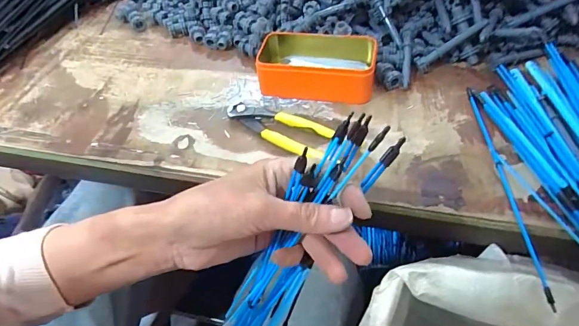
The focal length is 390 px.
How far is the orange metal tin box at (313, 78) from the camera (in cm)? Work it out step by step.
Opposite edges: (255, 59), (375, 70)
Real size ≈ 15.3 cm
Apparent size = √((375 − 255)² + (70 − 59)²) = 121 px
Distance = focal length × real size / apparent size = 390 × 15.3 / 121 = 49.3 cm
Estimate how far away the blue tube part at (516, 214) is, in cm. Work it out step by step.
Opposite edges: (469, 87), (556, 312)
Real size ≈ 23.6 cm
Apparent size = √((556 − 469)² + (312 − 87)²) = 241 px
Distance = focal length × real size / apparent size = 390 × 23.6 / 241 = 38.2 cm
